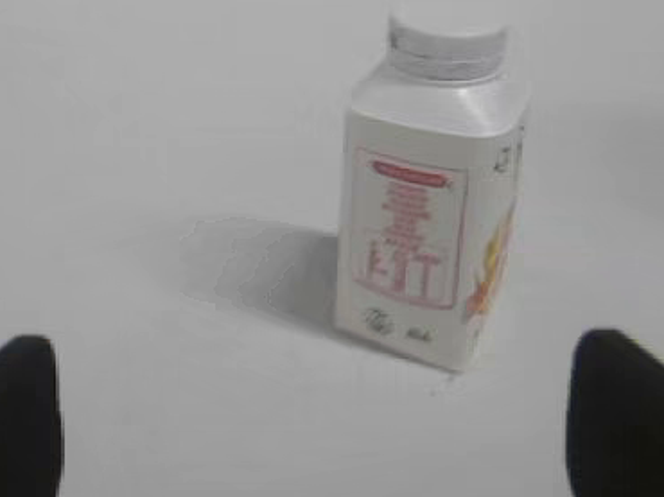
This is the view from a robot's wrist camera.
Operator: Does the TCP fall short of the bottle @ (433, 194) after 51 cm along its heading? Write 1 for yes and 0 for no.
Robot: 0
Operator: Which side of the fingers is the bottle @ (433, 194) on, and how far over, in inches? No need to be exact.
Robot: 2 right
